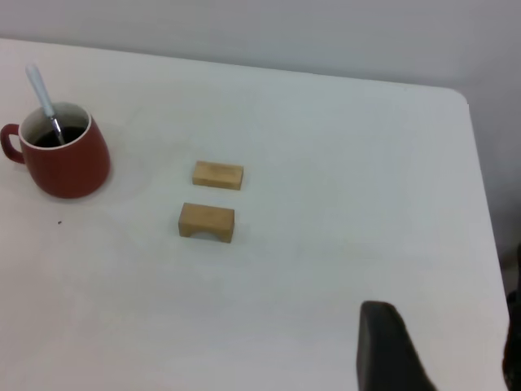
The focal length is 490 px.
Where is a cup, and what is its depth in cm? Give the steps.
Position in the image: (66, 162)
Endpoints: (35, 110), (79, 196)
Span in pixels = √((79 - 35)² + (196 - 110)²) = 97 px
Physical span ≈ 10.9 cm
Depth = focal length × physical span / span in pixels = 490 × 10.9 / 97 = 55.1 cm
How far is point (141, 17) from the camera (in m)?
0.732
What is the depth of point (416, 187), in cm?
64.1
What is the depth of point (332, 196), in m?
0.622
